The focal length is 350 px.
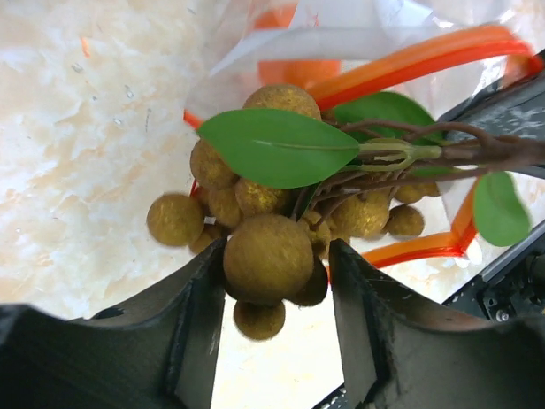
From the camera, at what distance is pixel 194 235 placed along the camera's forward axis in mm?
147

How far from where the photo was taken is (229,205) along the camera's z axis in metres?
0.136

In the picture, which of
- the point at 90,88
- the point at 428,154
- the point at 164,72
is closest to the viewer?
the point at 428,154

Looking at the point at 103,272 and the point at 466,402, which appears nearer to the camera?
the point at 466,402

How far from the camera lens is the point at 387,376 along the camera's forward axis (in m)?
0.068

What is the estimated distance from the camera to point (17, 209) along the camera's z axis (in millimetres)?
238

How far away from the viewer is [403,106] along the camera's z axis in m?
0.131

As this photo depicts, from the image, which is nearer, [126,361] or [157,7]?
[126,361]

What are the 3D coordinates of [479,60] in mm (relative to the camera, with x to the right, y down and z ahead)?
(69, -48, 113)

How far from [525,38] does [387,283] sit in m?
0.543

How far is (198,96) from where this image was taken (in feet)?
0.924

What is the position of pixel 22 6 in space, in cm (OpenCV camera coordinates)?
(-17.9, -14.2, 24.8)

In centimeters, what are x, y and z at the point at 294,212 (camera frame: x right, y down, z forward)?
(0.8, 0.3, 13.1)

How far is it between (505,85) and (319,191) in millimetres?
71

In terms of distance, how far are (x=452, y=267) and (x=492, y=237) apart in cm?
27.9

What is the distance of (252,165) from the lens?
10.9 cm

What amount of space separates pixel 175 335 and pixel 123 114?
23.5cm

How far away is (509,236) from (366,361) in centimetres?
9.0

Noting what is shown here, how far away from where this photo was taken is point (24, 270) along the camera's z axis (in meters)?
0.237

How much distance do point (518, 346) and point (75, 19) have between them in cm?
32.4

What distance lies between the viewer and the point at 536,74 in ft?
0.344

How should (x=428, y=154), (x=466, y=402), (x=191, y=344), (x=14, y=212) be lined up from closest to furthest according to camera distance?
1. (x=466, y=402)
2. (x=191, y=344)
3. (x=428, y=154)
4. (x=14, y=212)
